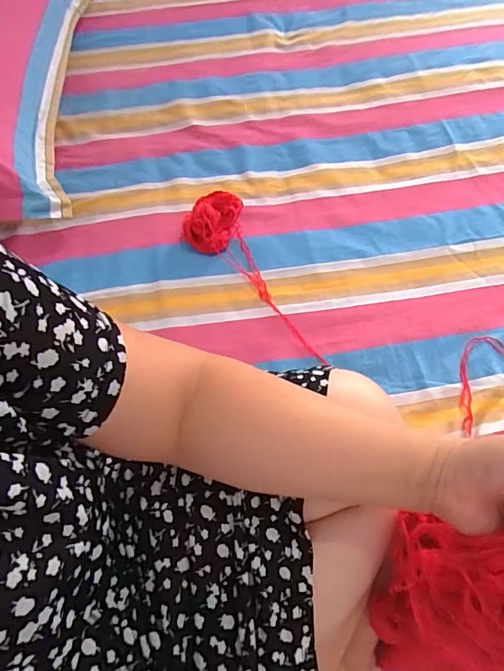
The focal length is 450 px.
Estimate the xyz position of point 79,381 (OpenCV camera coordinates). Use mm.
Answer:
(-106, 28, 282)

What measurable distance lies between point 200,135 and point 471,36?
60.8 cm

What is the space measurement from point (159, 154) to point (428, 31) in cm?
63.8

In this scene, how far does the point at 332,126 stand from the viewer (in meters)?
0.794

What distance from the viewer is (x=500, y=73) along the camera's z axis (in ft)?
2.647

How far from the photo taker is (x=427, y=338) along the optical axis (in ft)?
1.951

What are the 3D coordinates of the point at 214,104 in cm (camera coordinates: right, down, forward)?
(-7.2, -44.2, 83.7)

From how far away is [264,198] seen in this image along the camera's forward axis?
2.361 ft

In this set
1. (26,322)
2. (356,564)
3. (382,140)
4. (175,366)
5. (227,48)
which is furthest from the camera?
(227,48)

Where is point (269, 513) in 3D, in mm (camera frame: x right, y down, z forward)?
(14, 143, 372)

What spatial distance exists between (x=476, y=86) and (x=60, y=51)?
31.59 inches

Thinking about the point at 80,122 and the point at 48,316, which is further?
the point at 80,122

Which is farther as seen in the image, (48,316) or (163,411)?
(163,411)

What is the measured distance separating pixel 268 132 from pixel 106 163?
11.60 inches

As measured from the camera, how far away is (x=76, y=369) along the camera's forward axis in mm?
279

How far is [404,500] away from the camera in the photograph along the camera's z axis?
1.060 ft

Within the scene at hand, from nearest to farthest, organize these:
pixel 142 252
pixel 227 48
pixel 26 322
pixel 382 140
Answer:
pixel 26 322
pixel 142 252
pixel 382 140
pixel 227 48

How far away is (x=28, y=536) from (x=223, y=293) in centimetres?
42.3

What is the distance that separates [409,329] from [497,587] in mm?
357

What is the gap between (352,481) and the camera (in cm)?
32.8

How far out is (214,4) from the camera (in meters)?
0.971

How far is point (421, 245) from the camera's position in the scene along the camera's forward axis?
25.65 inches

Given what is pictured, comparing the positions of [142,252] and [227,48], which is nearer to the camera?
[142,252]
